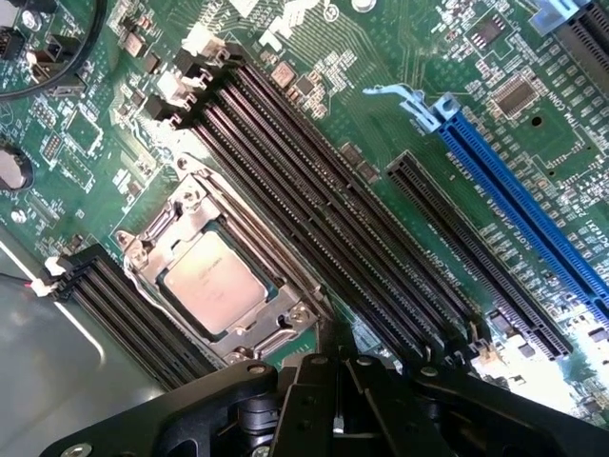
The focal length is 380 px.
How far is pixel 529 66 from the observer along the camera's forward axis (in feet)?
0.37

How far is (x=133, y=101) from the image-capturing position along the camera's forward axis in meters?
0.16

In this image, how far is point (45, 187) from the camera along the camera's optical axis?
7.57 inches

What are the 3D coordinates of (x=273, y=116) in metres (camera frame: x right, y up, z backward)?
(-0.011, 0.044, -0.140)

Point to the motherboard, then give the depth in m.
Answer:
(382, 105), 0.129 m

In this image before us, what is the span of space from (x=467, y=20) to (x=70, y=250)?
0.21 metres

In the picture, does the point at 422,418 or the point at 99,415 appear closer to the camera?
the point at 422,418

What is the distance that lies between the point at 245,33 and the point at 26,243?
0.18 meters

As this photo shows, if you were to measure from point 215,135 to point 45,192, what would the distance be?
0.11m

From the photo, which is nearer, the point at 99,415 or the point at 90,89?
the point at 90,89

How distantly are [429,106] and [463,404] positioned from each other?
0.299ft

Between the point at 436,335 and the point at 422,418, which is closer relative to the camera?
the point at 422,418

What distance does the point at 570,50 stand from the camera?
0.11 metres

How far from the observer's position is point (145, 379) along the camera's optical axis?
0.22 meters

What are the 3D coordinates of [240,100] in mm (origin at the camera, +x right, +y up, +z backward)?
(-24, 49, -138)

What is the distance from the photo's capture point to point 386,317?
15.5cm

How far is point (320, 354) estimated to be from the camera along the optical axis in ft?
0.39

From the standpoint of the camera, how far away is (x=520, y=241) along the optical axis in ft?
0.43
